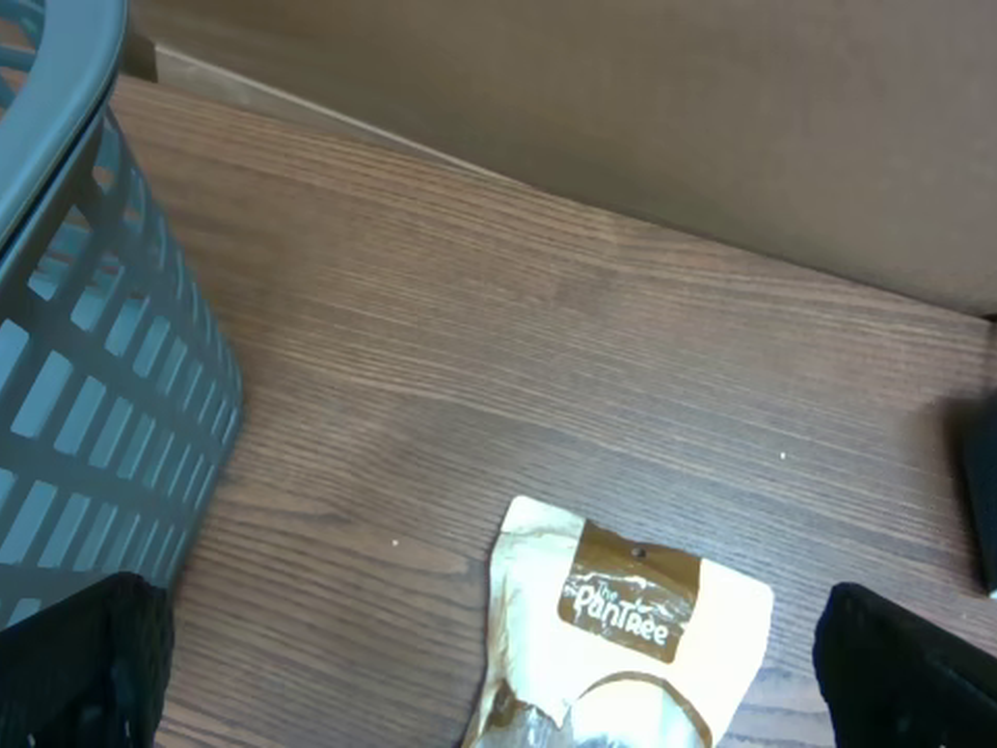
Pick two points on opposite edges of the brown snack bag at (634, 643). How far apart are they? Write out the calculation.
Real size ≈ 14.8 cm
Edges: (488, 621), (759, 662)
Size in pixels = √((759 - 488)² + (662 - 621)²) = 274 px
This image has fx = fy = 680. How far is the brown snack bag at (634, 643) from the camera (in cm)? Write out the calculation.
Depth = focal length · real size / size in pixels = 680 · 14.8 / 274 = 36.7 cm
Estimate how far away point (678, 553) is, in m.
0.385
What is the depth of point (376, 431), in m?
0.417
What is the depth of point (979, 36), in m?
0.299
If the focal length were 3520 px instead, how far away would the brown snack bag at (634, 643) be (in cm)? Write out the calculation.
Depth = focal length · real size / size in pixels = 3520 · 14.8 / 274 = 190.1 cm
